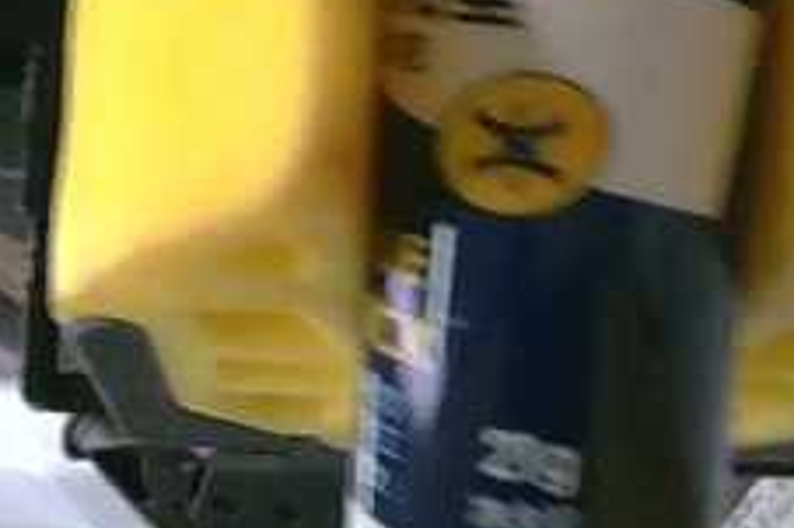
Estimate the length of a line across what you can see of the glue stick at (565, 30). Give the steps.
Real span ≈ 2.1 cm
Endpoints: (387, 20), (757, 41)
Apparent span = √((757 − 387)² + (41 − 20)²) = 371 px
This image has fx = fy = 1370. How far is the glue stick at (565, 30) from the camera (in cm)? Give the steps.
Distance from the camera = focal length × real span ÷ apparent span = 1370 × 2.1 ÷ 371 = 7.8 cm
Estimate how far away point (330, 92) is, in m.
0.076
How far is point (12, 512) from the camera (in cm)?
31.3
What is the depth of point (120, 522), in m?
0.293
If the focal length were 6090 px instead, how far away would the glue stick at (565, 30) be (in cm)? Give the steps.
Distance from the camera = focal length × real span ÷ apparent span = 6090 × 2.1 ÷ 371 = 34.5 cm
